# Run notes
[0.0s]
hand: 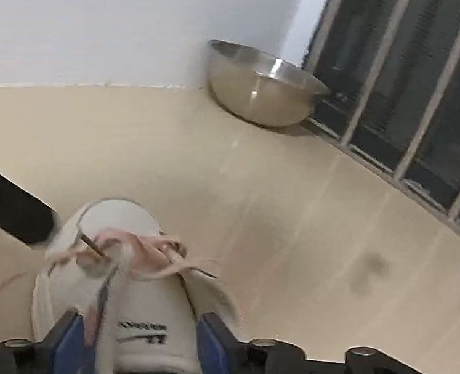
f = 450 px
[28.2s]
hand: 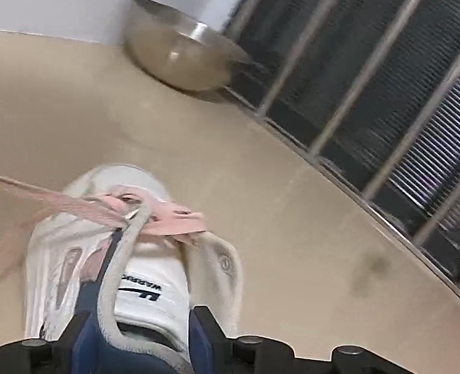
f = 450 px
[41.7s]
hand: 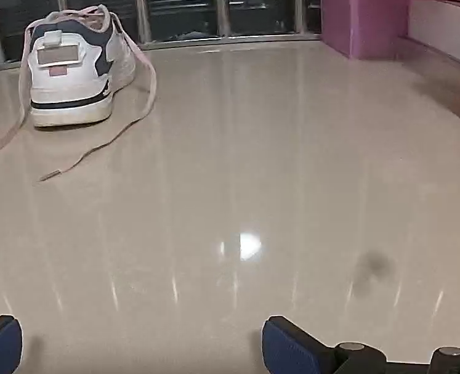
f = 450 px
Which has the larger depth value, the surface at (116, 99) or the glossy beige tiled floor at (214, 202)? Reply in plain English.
Of the surface at (116, 99) and the glossy beige tiled floor at (214, 202), the more remote from the camera is the surface at (116, 99).
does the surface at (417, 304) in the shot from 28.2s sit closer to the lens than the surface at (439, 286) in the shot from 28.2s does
Yep.
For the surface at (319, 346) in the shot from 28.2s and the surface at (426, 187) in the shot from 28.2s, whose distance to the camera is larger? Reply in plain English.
For the surface at (319, 346) in the shot from 28.2s versus the surface at (426, 187) in the shot from 28.2s, the deeper object is the surface at (426, 187) in the shot from 28.2s.
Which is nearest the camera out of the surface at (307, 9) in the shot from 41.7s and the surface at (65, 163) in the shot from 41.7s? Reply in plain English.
Out of the surface at (307, 9) in the shot from 41.7s and the surface at (65, 163) in the shot from 41.7s, closest to the camera is the surface at (65, 163) in the shot from 41.7s.
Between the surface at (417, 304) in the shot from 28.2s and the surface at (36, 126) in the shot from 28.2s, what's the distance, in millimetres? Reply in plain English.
The vector from the surface at (417, 304) in the shot from 28.2s to the surface at (36, 126) in the shot from 28.2s has a length of 554 millimeters.
